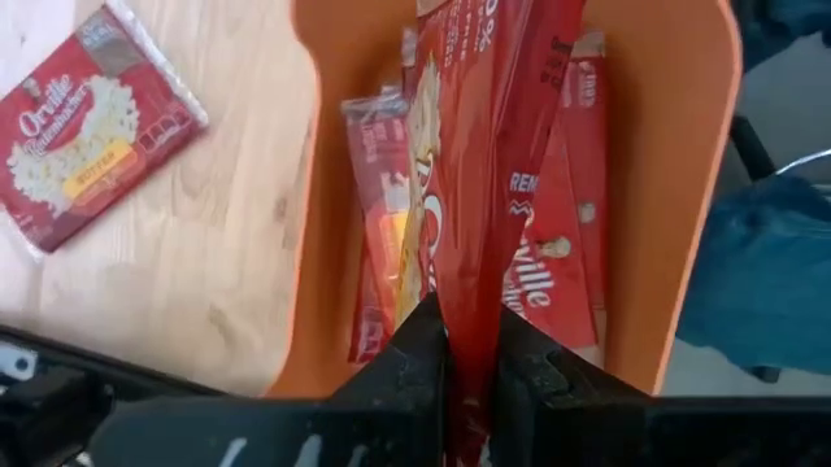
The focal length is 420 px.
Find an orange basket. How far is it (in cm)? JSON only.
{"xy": [670, 39], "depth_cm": 18.0}
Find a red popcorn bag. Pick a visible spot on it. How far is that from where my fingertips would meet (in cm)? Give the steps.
Where the fingertips would meet: pixel (457, 311), depth: about 11.0 cm
Red popcorn bag: pixel (101, 112), depth: about 29.7 cm
Forward = object depth - fingertip depth = 29.7 - 11.0 = 18.7 cm
Right of the fingertips: about -23.6 cm
Down from the fingertips: about -10.9 cm
Straight-line distance = sqrt(forward^2 + right^2 + down^2) = sqrt(18.7^2 + (-23.6)^2 + (-10.9)^2) = 32.0 cm
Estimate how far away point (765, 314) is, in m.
0.460
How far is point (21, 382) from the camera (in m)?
0.274
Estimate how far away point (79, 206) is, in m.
0.310
